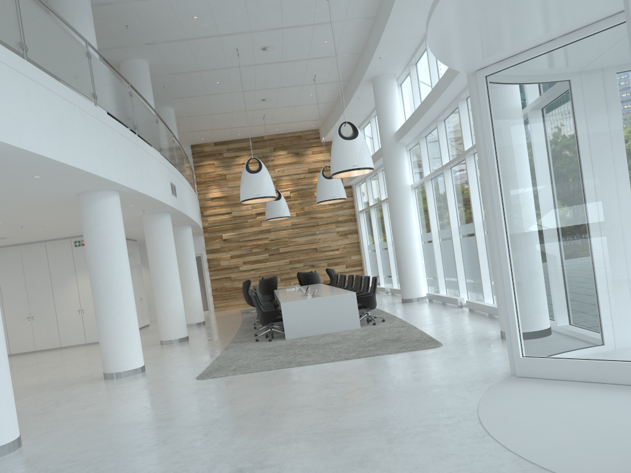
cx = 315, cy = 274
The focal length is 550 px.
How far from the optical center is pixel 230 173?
71.4ft

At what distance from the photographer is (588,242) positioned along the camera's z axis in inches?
193

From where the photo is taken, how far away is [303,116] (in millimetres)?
19767

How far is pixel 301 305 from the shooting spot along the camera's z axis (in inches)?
421

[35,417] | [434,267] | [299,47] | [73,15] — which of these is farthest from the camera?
[434,267]

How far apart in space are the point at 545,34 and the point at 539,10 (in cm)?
60

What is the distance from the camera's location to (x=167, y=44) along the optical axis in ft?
39.9

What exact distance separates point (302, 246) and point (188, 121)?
6.52m

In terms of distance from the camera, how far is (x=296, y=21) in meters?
11.9

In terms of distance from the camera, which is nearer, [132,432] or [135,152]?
[132,432]

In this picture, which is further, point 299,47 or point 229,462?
point 299,47

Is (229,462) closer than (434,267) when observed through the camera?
Yes

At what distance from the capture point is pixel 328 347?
909cm

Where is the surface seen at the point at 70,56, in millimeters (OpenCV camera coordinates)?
(-3381, -3010, 7543)

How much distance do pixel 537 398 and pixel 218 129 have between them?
56.4 ft

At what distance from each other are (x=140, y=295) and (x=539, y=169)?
53.3 ft

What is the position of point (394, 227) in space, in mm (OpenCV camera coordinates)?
(2135, -1272, 14849)

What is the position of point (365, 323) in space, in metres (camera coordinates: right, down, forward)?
(1.05, 1.03, 11.59)

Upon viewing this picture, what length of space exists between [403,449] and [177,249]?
1360 centimetres

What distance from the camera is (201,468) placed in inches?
165

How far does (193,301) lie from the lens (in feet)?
54.5

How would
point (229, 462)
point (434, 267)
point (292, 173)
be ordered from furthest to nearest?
1. point (292, 173)
2. point (434, 267)
3. point (229, 462)

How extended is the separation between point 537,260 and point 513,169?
92cm
